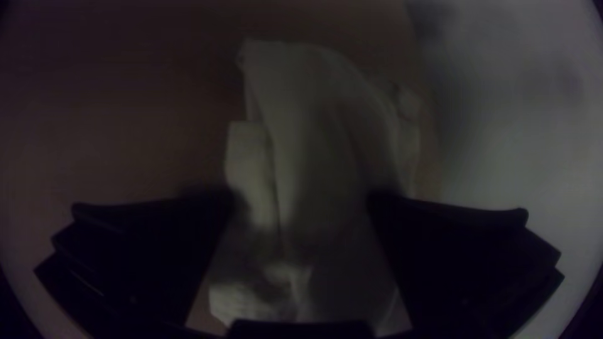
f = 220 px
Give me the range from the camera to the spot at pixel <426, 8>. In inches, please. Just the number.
19.4

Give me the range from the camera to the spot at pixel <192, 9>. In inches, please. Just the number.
3.4

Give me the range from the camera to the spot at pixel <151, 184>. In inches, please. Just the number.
3.0

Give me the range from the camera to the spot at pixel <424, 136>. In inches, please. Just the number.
10.7

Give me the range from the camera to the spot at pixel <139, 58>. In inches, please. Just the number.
2.8

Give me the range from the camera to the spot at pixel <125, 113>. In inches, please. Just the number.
2.7

